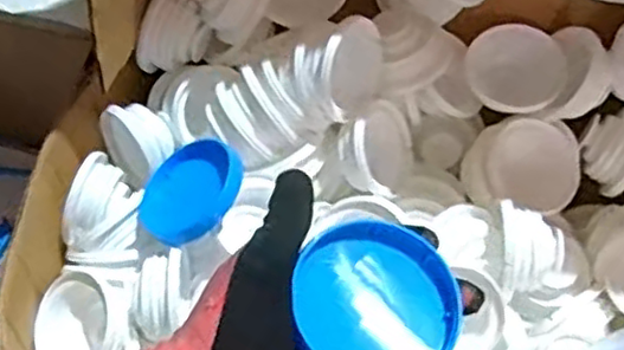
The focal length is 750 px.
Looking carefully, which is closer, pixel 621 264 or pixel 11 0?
pixel 621 264

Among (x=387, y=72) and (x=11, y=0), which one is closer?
(x=387, y=72)

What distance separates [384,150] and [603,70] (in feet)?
0.55

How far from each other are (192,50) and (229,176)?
0.14 metres

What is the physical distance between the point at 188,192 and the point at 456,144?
0.23m

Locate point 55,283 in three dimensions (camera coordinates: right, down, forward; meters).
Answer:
(-0.181, 0.077, 0.507)

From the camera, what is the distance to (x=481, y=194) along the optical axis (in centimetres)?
61.3

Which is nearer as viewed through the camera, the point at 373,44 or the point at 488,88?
the point at 373,44

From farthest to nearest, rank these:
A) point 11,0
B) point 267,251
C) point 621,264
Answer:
point 11,0 → point 621,264 → point 267,251

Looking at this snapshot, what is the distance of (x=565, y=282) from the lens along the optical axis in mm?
585

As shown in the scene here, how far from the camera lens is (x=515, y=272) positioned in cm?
53.9

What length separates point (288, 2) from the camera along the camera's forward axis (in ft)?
1.86

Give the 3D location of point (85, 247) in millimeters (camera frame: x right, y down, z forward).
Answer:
(-165, 53, 528)

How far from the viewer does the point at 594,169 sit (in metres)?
0.62

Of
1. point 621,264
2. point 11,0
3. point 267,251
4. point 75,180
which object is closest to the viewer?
point 267,251

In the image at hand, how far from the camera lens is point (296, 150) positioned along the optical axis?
552 mm

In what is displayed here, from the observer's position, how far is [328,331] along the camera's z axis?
35.0cm

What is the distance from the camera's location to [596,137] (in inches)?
24.39

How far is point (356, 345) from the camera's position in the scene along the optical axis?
1.157 feet

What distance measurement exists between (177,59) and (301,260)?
10.81 inches

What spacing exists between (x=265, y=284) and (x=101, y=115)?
28.6cm

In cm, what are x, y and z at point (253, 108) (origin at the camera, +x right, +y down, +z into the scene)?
(-4.4, -4.9, 55.1)
